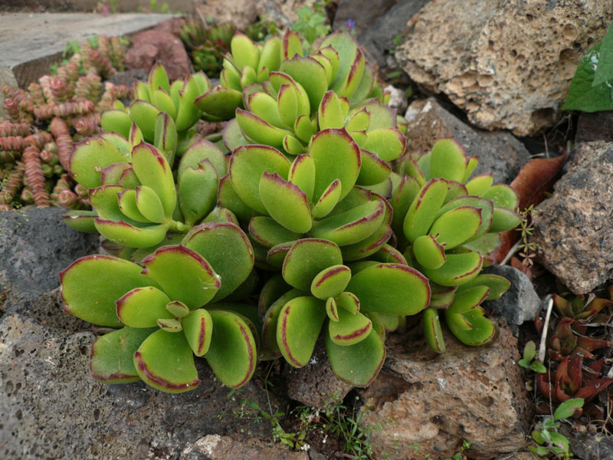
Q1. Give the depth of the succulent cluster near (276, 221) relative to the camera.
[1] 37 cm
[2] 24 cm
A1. [1] 37 cm

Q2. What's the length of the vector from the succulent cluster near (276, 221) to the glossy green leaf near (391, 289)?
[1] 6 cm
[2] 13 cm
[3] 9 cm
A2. [3] 9 cm

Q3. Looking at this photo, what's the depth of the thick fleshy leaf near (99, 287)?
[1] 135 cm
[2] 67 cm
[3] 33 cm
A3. [3] 33 cm

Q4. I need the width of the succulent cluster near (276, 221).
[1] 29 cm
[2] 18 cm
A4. [1] 29 cm

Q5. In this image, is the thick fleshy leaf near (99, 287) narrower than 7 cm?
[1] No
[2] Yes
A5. [2] Yes

